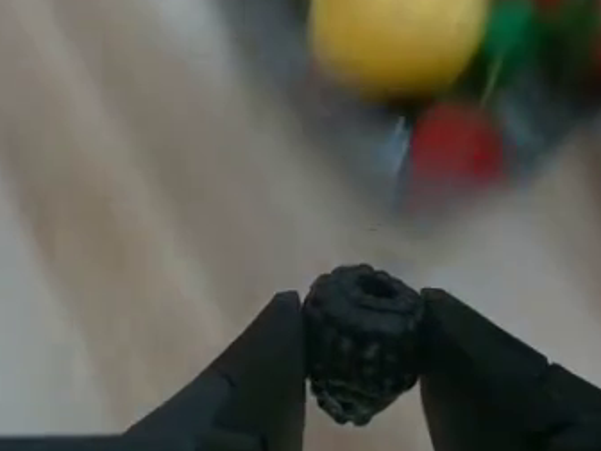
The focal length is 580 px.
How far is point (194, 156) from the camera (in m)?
0.213
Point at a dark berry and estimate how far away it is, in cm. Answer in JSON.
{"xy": [360, 342], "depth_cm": 9.4}
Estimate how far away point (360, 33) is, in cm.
18.2
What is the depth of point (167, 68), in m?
0.222
